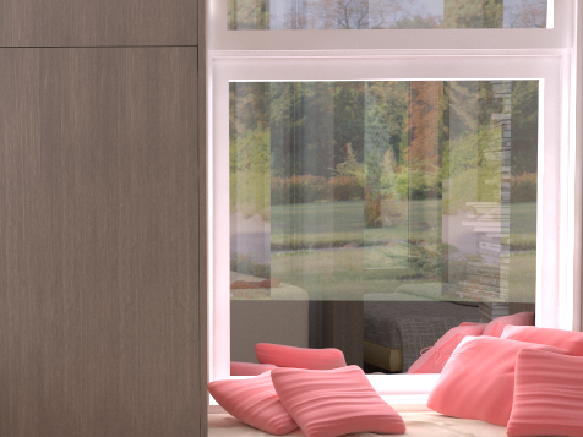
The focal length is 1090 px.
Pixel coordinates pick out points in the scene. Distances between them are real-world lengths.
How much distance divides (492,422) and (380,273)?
0.72 meters

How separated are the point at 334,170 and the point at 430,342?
751 millimetres

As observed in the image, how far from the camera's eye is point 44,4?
3310mm

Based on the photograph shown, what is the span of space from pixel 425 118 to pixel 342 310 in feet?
2.59

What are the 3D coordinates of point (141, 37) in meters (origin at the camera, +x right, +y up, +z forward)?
(-0.46, 0.56, 3.35)

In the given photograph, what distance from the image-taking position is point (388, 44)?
13.4ft

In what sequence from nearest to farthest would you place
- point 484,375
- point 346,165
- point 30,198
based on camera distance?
point 30,198, point 484,375, point 346,165

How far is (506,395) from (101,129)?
5.44ft

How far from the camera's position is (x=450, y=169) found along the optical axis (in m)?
4.20

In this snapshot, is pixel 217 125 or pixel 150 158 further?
pixel 217 125

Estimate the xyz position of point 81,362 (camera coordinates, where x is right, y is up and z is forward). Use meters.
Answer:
(-0.66, -0.45, 3.35)

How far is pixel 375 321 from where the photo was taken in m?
4.18

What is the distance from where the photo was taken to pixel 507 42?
4134mm

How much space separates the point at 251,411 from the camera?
3705 millimetres

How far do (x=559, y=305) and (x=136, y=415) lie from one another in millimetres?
1750

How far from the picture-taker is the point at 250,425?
3707 millimetres

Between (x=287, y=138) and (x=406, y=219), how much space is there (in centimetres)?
55

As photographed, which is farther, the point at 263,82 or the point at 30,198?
the point at 263,82

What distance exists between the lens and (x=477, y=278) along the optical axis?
13.9ft

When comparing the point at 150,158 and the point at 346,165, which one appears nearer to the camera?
the point at 150,158

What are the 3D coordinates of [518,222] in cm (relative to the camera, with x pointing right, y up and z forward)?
(86, -2, 424)

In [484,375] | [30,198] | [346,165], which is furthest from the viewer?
[346,165]

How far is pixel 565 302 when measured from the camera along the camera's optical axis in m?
4.21
